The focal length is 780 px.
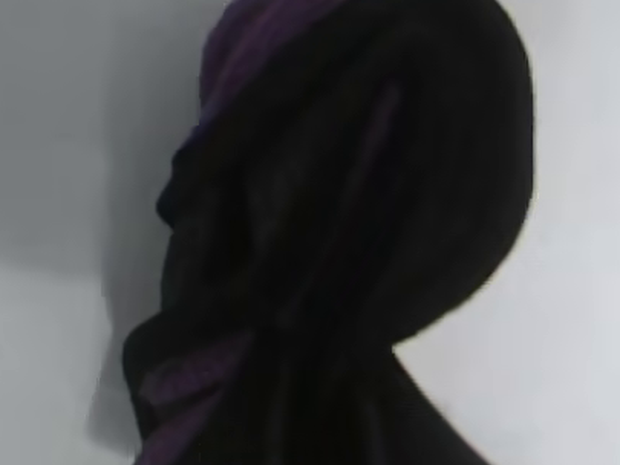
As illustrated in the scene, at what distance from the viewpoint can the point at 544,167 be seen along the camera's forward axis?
166 millimetres

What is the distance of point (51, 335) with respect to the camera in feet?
0.62

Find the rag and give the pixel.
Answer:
(358, 216)

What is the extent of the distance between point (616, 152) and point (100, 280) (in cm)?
11.7

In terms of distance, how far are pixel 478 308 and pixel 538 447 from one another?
38mm

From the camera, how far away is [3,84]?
0.554 ft

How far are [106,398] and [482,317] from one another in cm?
9.2

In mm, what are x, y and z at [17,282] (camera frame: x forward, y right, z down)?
(184, -68, 11)

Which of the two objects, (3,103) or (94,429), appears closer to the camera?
(3,103)

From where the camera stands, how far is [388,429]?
81 millimetres

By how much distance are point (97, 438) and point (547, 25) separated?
14.2cm

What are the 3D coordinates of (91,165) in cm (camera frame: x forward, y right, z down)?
(17.3, -4.9, -1.5)

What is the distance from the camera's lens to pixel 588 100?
160mm

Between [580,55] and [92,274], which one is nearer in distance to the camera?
[580,55]

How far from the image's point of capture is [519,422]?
18.7 cm

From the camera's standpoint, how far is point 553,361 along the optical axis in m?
0.18

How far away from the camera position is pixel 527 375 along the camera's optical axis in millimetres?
182
